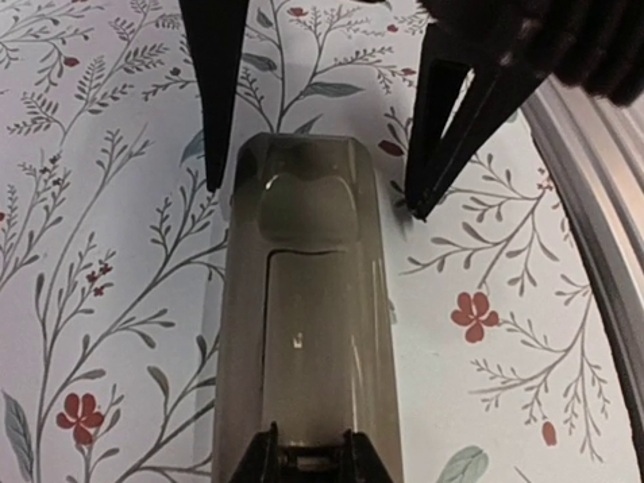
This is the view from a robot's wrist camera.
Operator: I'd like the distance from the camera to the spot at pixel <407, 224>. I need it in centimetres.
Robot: 17.1
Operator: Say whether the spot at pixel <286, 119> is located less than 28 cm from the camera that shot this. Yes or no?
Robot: yes
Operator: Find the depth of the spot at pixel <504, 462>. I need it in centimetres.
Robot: 12.6
